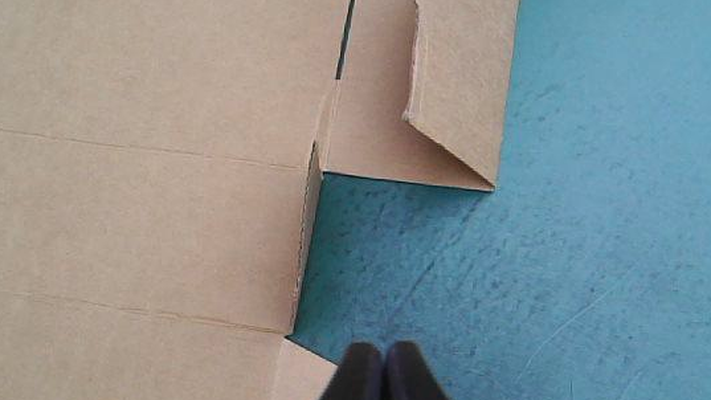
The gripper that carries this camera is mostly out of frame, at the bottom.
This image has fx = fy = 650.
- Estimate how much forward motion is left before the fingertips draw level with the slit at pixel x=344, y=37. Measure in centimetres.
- Around 32.6 cm forward.
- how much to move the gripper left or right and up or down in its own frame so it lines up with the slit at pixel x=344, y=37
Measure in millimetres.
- Go 20 mm to the left and 33 mm up.
